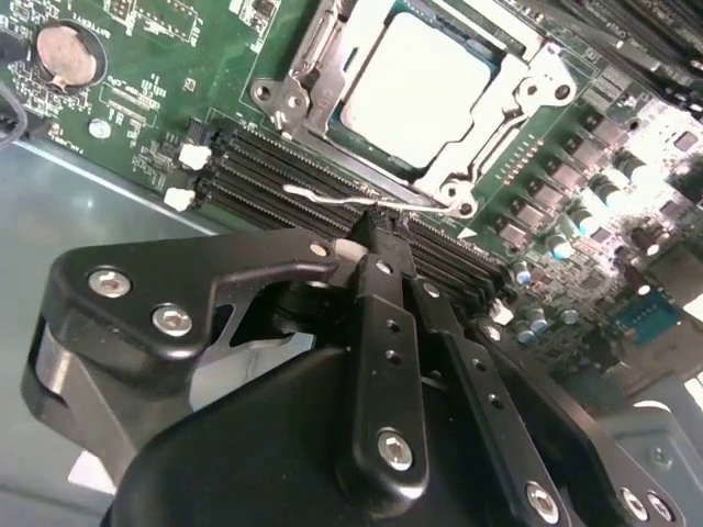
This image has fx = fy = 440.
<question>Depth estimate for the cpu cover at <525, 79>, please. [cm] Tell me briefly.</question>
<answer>Looks like 14.9 cm.</answer>
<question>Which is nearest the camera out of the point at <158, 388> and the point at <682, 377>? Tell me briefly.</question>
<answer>The nearer one is the point at <158, 388>.</answer>
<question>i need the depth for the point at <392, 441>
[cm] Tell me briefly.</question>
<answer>Its depth is about 6.4 cm.</answer>
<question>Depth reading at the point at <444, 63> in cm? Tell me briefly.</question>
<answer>14.6 cm.</answer>
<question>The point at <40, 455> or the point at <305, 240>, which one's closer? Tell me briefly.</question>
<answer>The closer one is the point at <305, 240>.</answer>
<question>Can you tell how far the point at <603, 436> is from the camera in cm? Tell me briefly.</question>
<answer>The depth is 9.3 cm.</answer>
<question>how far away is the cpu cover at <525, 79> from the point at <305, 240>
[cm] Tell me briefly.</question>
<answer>Somewhere around 9.9 cm.</answer>
